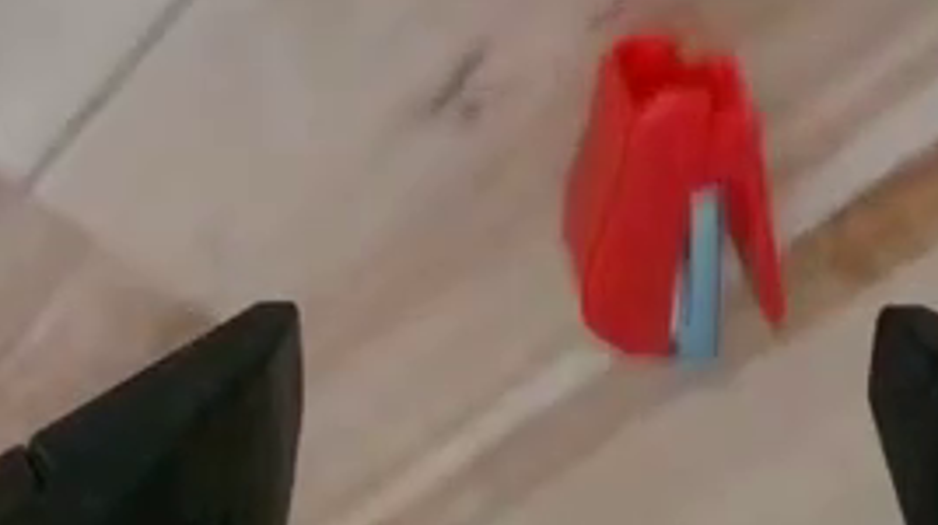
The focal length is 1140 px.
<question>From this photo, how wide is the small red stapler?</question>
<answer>2.6 centimeters</answer>
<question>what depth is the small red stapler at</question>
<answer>13.3 centimeters</answer>
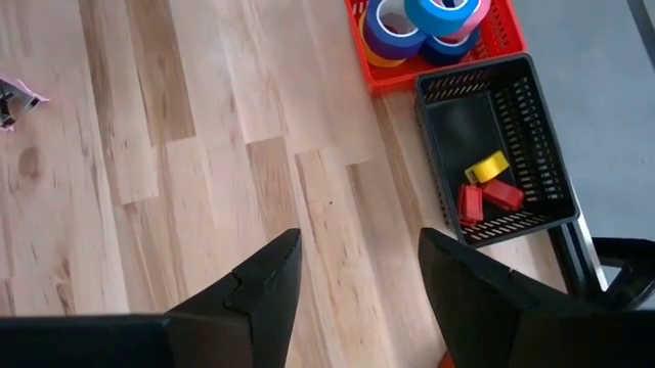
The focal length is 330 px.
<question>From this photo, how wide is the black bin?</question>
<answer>11.4 centimeters</answer>
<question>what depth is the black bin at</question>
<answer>33.7 centimeters</answer>
